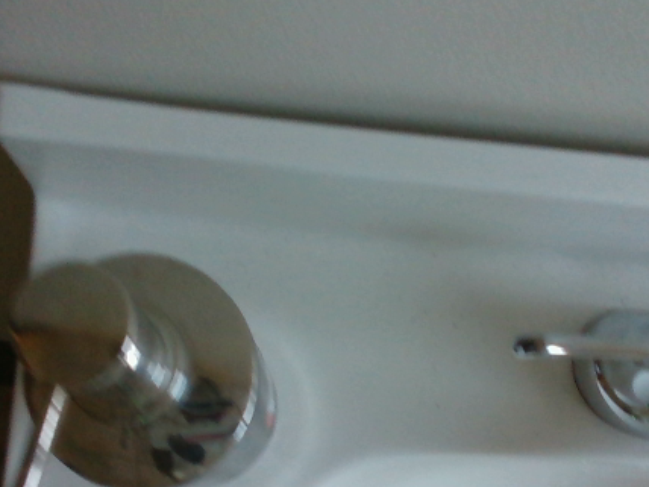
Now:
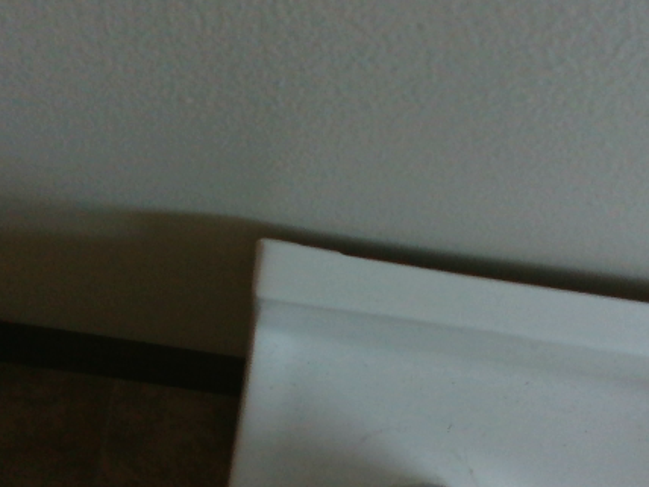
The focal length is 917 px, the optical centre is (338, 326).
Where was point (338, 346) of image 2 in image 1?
[114, 212]
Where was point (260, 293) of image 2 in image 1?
[0, 130]
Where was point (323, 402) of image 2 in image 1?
hidden
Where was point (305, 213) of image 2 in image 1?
[26, 54]
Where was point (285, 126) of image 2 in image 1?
out of view
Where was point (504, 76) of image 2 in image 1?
out of view
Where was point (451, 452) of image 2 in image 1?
hidden
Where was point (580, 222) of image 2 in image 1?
[227, 26]
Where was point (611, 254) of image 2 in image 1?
[286, 73]
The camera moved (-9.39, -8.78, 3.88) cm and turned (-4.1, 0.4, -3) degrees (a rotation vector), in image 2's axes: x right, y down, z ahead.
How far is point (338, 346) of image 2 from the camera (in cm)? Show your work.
Match in image 1: (114, 212)
Lens distortion: small
With the camera's turn undone = (114, 212) rotated by (4.1, -0.4, 3) degrees = (113, 132)
Shift in x = 113 − 338 = -225 px
Pixels from centre = 113 − 338 = -225 px
Depth = (focal length × move right − pixels from centre × move ahead) / shift = (917 × (-9.39) − (-225) × 3.88) / (-225) = (-8610.63 − (-873)) / (-225) = -7737.63 / (-225) = 34.4 cm
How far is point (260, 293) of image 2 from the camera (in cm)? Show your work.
Match in image 1: (0, 130)
Lens distortion: small
With the camera's turn undone = (0, 130) rotated by (4.1, -0.4, 3) degrees = (-1, 41)
Shift in x = -1 − 260 = -261 px
Pixels from centre = -1 − 338 = -339 px
Depth = (focal length × move right − pixels from centre × move ahead) / shift = (917 × (-9.39) − (-339) × 3.88) / (-261) = (-8610.63 − (-1315.32)) / (-261) = -7295.31 / (-261) = 28.0 cm
